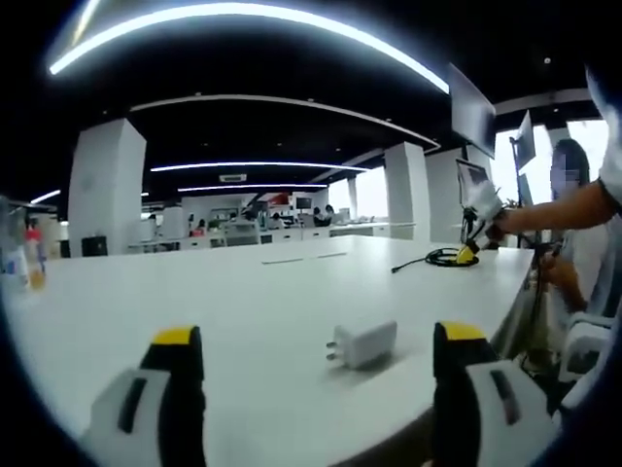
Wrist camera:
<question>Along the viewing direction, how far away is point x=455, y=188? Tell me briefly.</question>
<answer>4.06 m or so.</answer>
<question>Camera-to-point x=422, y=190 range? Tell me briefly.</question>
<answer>It's about 4.19 m away.</answer>
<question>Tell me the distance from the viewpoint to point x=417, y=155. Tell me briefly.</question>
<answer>Somewhere near 4.17 m.</answer>
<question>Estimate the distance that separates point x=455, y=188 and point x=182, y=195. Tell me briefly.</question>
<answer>My estimate is 7.49 m.</answer>
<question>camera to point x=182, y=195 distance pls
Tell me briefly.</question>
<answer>It's about 5.14 m away.</answer>
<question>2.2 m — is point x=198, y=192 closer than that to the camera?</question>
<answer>no</answer>
